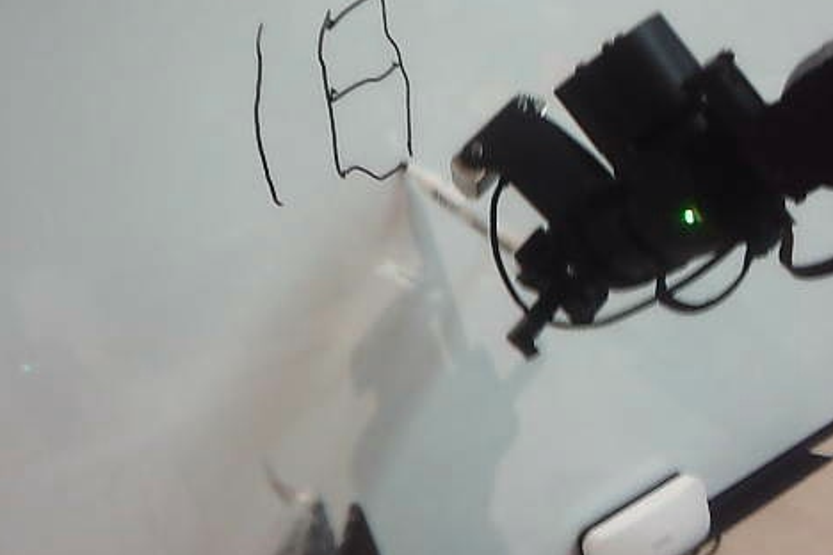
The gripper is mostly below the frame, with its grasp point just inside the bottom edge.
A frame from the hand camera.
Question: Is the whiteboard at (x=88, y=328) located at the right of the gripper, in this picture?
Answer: no

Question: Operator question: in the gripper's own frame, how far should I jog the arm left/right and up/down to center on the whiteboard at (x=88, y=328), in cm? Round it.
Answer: left: 19 / down: 23

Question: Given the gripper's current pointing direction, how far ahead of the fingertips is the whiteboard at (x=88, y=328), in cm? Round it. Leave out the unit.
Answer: 34

